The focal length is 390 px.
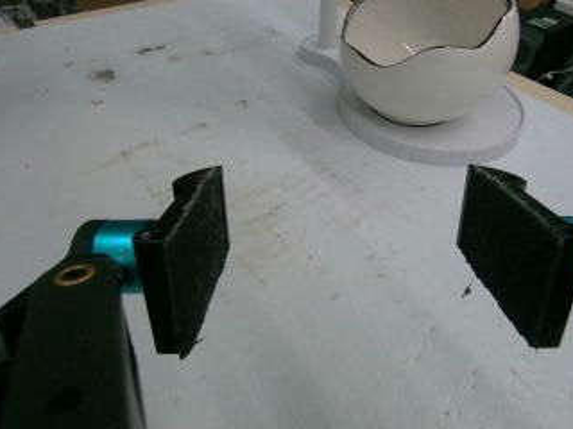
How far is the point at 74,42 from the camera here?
1.554 ft

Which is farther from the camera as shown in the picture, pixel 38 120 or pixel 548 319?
pixel 38 120

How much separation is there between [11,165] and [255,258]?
8.46 inches

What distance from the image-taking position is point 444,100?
275mm

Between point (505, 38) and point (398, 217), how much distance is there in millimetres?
140

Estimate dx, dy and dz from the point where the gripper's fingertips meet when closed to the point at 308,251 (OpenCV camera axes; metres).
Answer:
(-0.002, 0.017, 0.133)

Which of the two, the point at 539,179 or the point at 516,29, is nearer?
the point at 516,29

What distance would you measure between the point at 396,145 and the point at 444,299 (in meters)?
0.136

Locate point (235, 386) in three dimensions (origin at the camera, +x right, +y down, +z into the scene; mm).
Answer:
(-24, 83, 189)

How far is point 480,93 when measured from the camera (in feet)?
0.903

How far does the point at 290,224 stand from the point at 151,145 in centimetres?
14.5

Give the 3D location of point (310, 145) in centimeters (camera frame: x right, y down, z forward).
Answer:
(2.1, -5.7, 32.2)

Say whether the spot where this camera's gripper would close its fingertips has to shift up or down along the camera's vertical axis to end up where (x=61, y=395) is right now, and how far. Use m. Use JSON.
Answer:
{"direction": "down", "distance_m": 0.016}

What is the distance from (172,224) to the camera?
0.083m

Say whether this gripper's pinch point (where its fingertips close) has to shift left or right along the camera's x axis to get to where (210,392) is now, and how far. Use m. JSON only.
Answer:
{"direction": "left", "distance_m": 0.052}

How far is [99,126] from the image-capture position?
0.349 meters

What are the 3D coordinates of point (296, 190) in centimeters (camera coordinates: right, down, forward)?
(0.8, -1.8, 28.4)

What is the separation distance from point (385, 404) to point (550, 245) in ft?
0.445

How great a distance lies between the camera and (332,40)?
420 millimetres

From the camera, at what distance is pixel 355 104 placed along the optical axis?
34.1 cm

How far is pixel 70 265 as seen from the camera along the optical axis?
0.248 feet

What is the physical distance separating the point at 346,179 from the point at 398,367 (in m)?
0.144

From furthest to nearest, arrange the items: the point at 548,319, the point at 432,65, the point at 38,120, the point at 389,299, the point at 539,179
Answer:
1. the point at 38,120
2. the point at 539,179
3. the point at 432,65
4. the point at 389,299
5. the point at 548,319

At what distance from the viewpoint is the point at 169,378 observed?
0.193m

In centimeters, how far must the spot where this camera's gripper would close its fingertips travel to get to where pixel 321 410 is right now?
10.8

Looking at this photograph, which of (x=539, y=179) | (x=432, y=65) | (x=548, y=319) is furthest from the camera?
(x=539, y=179)

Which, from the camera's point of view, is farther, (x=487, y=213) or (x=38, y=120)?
(x=38, y=120)
